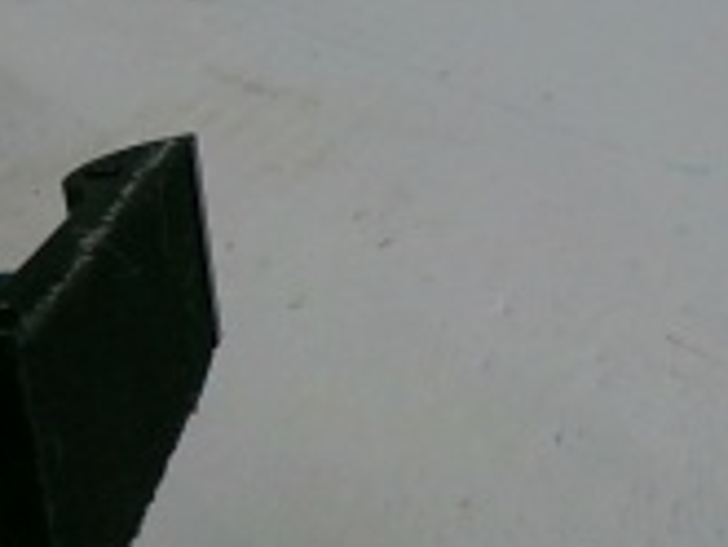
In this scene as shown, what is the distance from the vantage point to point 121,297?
0.303 ft

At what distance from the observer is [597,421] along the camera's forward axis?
22.5cm

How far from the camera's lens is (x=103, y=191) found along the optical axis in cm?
9.8

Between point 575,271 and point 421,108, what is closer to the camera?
point 575,271

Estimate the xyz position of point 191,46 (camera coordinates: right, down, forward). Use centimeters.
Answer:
(-6.3, -8.4, 36.2)

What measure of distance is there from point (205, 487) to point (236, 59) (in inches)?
7.14

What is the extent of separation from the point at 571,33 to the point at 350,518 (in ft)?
0.701

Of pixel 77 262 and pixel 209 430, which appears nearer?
pixel 77 262

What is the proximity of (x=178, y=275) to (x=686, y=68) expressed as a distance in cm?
26.8

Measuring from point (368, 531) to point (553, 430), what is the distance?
49 mm

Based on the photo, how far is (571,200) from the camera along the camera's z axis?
283 mm

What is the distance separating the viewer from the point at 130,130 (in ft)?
1.070

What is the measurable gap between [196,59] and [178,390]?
26.8 centimetres

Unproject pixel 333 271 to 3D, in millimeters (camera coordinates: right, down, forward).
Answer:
(-8, -1, 270)

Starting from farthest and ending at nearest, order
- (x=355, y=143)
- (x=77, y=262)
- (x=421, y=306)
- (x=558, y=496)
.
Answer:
(x=355, y=143)
(x=421, y=306)
(x=558, y=496)
(x=77, y=262)

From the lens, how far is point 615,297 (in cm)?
25.3

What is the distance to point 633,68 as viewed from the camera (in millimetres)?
330

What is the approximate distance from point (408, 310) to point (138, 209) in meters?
0.164

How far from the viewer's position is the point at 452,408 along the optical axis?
0.232 meters

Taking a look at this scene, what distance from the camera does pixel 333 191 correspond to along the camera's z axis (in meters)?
0.294

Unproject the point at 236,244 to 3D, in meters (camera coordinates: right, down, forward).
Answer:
(-0.036, -0.008, 0.281)

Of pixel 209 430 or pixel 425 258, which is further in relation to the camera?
pixel 425 258

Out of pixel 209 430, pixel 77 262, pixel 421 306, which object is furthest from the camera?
pixel 421 306
